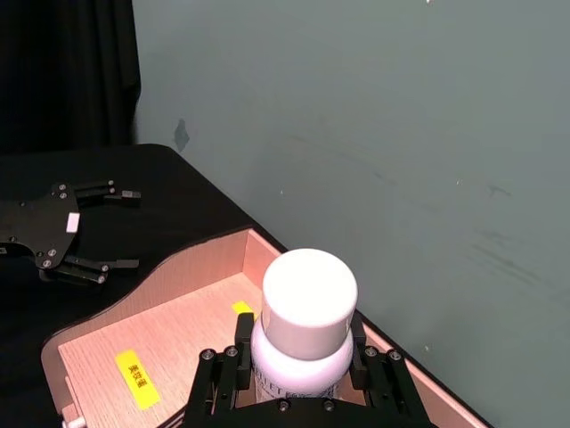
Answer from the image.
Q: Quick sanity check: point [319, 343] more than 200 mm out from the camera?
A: nope
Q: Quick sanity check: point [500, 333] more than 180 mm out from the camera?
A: yep
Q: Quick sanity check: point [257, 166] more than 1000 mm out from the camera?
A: nope
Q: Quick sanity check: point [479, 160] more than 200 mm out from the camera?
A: yep
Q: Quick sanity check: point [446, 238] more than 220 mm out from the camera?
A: yep
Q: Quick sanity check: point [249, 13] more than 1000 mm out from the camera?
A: nope
